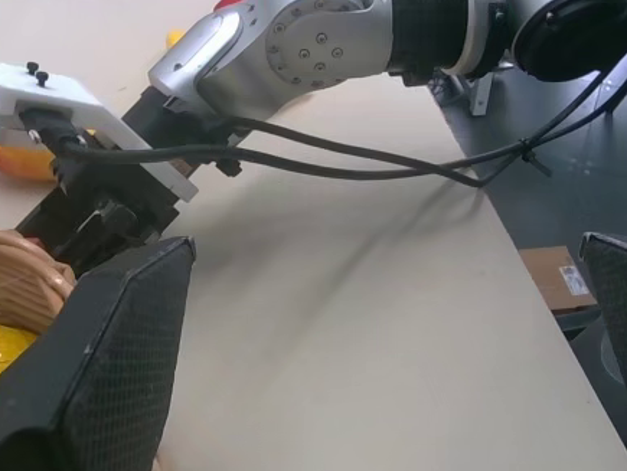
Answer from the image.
[request] Estimate the true distance between the point at (58, 323) and the point at (577, 425).
[reply] Approximately 10.6 in.
[request] Is the point at (577, 425) less than 6.2 in from the camera?
[reply] No
[request] How much is the distance from the point at (417, 13) to the point at (472, 458)?
[reply] Roughly 8.6 in in a straight line.
[request] Give an estimate of the distance between the point at (149, 414) and the point at (596, 41).
[reply] About 11.5 in, straight-line.
